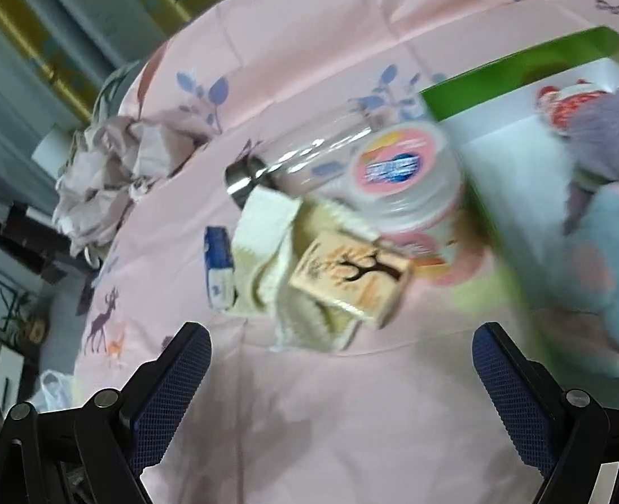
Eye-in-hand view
Please tell me whether the point at (x=246, y=104) or the point at (x=351, y=225) is farther from the camera. -> the point at (x=246, y=104)
If I'm looking through this camera, how far away is the point at (x=372, y=377)? -> around 22.7 centimeters
Please report the distance between the lens and the point at (x=549, y=242). -> around 19.9 centimeters
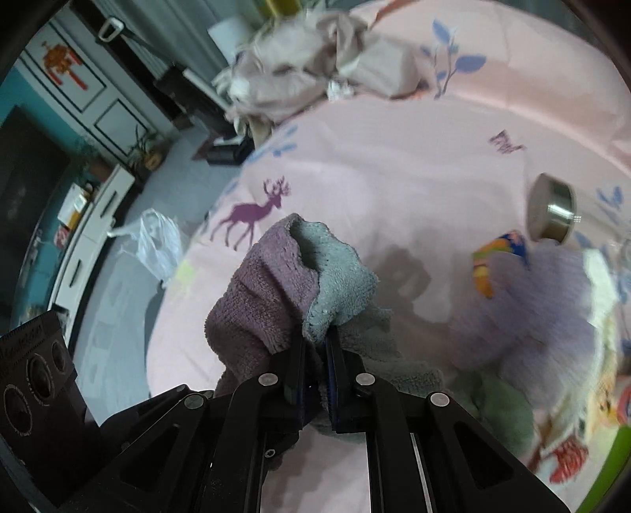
Please tell me whether the point at (x=478, y=344) or the point at (x=186, y=360) is farther from the camera. -> the point at (x=186, y=360)
If I'm looking through this camera, how far away is the point at (x=512, y=256)? -> around 10.6 centimeters
Please report the distance between the lens and the point at (x=232, y=186). -> around 34.4 centimeters
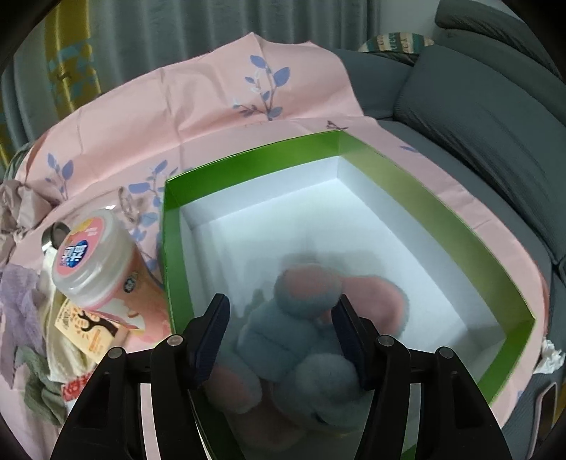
Please tell me whether the point at (x=333, y=143) or the point at (x=393, y=112) is farther from the camera. -> the point at (x=393, y=112)
If I'm looking through this camera, how far away is the point at (x=250, y=64)? -> around 37.9 centimeters
Please report the distance between the lens and the point at (x=334, y=190). -> around 26.6 centimeters
